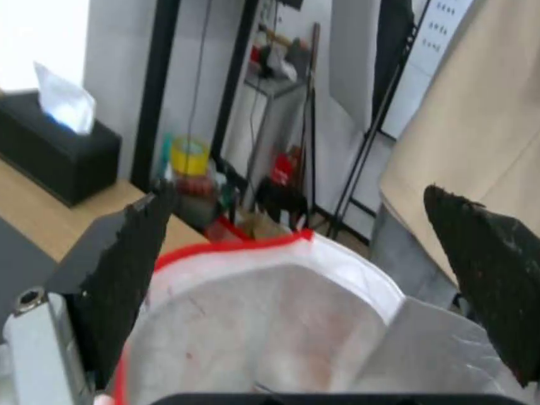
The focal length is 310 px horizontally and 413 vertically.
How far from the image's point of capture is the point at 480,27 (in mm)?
599

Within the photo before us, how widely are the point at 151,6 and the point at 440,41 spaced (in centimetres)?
186.2

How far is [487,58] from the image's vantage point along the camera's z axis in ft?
1.949

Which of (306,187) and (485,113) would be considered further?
(306,187)

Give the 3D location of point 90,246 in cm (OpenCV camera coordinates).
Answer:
(-4.9, 0.9, 8.5)

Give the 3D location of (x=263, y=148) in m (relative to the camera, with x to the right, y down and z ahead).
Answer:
(-0.040, -0.251, 1.892)

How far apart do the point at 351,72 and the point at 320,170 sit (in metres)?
1.156

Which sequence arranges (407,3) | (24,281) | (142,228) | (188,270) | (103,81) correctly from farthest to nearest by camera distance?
(407,3), (103,81), (24,281), (188,270), (142,228)

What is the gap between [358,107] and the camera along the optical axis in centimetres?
143.4

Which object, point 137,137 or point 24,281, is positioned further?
point 137,137

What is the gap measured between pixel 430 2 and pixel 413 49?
0.732ft

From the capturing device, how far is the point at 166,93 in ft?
3.080

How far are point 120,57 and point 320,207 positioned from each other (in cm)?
208.9

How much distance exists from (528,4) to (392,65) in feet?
2.923

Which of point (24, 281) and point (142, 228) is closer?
point (142, 228)

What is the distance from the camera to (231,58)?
125.9 centimetres

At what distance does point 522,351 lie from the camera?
0.257ft

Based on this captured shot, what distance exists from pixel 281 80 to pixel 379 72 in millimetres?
715

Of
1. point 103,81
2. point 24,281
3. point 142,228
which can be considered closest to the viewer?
point 142,228

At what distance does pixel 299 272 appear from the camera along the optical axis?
27.6 centimetres

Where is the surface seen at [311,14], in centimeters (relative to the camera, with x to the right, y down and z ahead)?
(32.2, -108.1, 231.0)

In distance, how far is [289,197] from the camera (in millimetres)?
2103

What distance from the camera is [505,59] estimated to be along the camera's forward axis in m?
0.578
